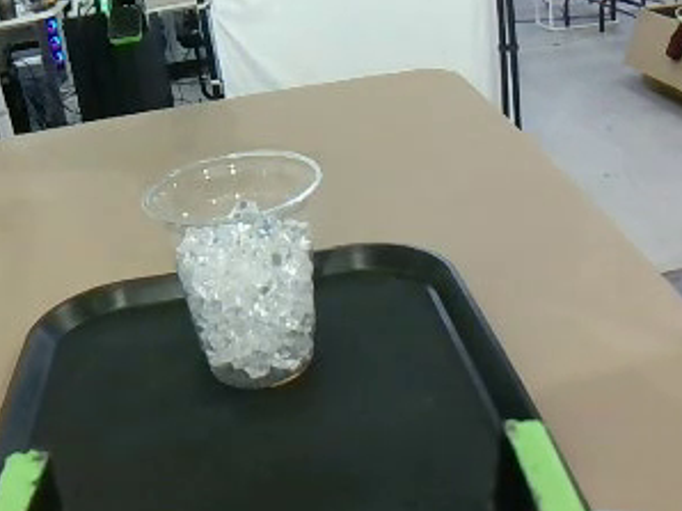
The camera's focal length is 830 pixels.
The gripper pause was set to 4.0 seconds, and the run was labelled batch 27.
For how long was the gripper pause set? 4.0 seconds
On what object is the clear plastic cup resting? On the black tray
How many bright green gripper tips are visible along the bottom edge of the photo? Two bright green gripper tips are visible.
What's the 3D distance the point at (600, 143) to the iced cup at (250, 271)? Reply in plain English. About 9.7 feet, straight-line.
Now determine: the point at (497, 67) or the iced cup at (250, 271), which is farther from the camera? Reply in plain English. The point at (497, 67).
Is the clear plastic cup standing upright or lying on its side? The clear plastic cup is standing upright.
